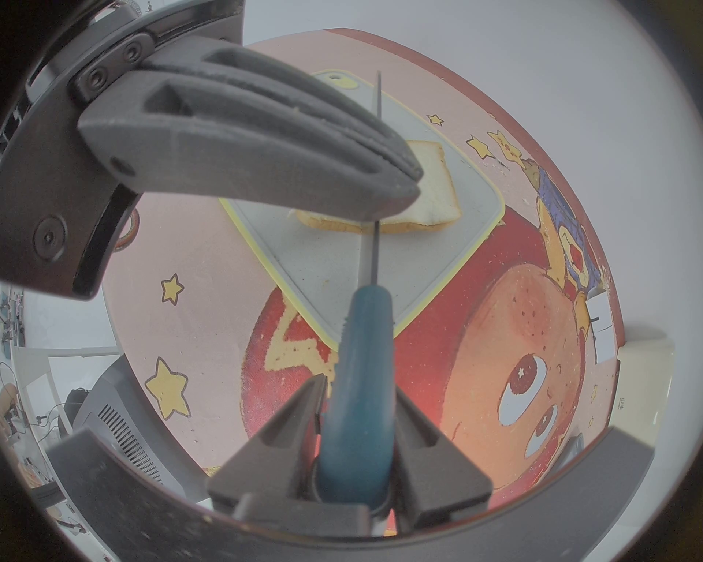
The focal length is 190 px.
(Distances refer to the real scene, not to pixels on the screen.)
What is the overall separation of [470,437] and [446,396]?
48mm

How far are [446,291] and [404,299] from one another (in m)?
0.034

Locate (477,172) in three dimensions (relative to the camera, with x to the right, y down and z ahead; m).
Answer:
(0.122, -0.106, 0.148)

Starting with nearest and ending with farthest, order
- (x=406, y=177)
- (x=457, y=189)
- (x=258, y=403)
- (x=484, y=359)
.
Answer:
(x=406, y=177) → (x=258, y=403) → (x=484, y=359) → (x=457, y=189)

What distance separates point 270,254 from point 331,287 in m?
0.042

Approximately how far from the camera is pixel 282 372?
99mm

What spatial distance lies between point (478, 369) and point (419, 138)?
20.2cm

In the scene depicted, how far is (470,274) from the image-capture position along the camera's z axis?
0.126 m

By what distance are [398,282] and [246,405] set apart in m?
0.119

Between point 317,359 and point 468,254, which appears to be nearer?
point 317,359

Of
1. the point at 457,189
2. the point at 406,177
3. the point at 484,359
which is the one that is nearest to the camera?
the point at 406,177

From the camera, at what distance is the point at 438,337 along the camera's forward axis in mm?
113

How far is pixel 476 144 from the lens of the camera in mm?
164

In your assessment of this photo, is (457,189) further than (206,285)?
Yes

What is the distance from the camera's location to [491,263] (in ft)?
0.430

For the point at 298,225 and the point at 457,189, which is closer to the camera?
the point at 298,225

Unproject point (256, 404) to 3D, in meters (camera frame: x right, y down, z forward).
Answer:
(-0.055, 0.073, 0.093)

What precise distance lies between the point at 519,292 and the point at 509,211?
8.3 centimetres

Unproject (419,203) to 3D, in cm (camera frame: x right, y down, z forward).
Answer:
(4.4, -5.0, 11.4)

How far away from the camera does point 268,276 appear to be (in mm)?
108

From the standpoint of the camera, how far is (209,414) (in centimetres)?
8.6

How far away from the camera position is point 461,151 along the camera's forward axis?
0.501 feet

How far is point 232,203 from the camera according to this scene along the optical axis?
0.370 ft
